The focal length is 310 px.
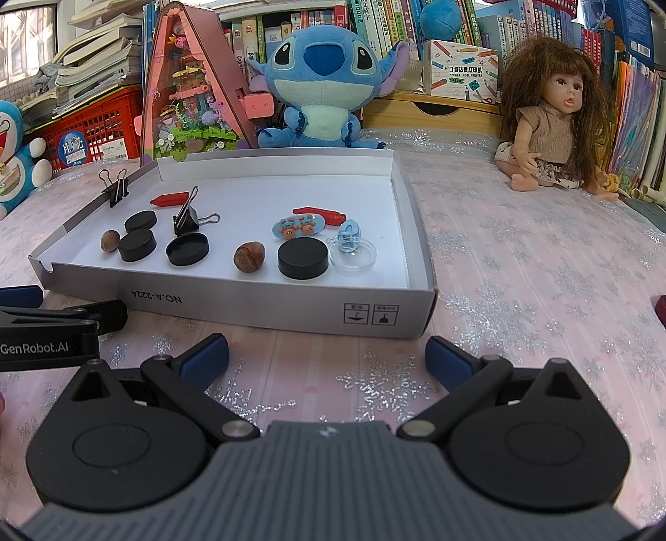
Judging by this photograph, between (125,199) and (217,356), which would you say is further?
(125,199)

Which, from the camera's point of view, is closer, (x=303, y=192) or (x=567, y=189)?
(x=303, y=192)

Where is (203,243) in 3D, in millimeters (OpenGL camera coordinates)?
(-94, 16, -220)

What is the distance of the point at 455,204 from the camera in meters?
0.289

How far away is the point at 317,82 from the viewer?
0.320 m

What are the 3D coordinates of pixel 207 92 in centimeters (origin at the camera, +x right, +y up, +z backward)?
(-16.3, 23.2, -34.8)

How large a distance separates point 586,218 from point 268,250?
36.3 centimetres

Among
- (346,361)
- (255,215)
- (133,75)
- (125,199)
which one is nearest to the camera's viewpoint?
(346,361)

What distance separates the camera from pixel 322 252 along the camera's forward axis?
0.204 m

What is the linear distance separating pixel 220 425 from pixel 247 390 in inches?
3.33

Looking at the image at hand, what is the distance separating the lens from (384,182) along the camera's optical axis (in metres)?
0.322

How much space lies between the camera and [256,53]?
16.38 inches

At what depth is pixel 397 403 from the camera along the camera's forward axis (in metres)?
0.131

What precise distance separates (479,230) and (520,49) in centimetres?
30.5

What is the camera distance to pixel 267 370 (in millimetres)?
146

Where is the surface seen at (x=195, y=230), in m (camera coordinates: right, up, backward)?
(-0.114, 0.029, -0.247)

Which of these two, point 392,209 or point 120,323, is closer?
point 120,323

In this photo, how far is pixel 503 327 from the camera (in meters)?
0.164

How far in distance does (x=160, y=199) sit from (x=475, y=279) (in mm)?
302

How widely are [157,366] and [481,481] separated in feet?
0.279

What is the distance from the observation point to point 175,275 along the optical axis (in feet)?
0.490

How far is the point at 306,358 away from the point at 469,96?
478 mm

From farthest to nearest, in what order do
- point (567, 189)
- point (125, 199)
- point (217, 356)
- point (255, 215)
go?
1. point (567, 189)
2. point (125, 199)
3. point (255, 215)
4. point (217, 356)
